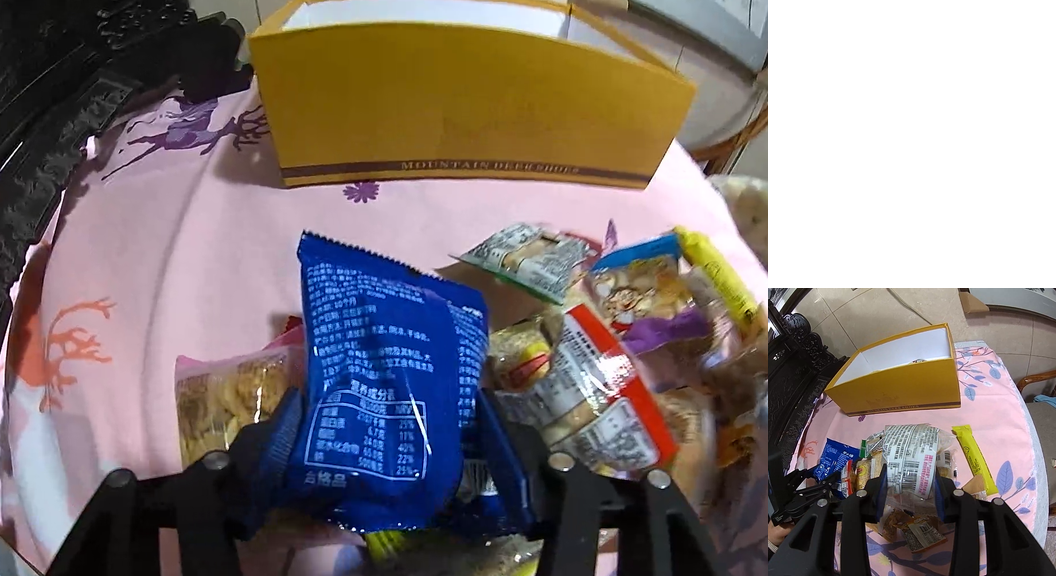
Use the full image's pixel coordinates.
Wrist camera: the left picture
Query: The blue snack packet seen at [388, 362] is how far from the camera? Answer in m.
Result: 0.11
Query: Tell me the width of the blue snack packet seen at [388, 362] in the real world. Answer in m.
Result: 0.06
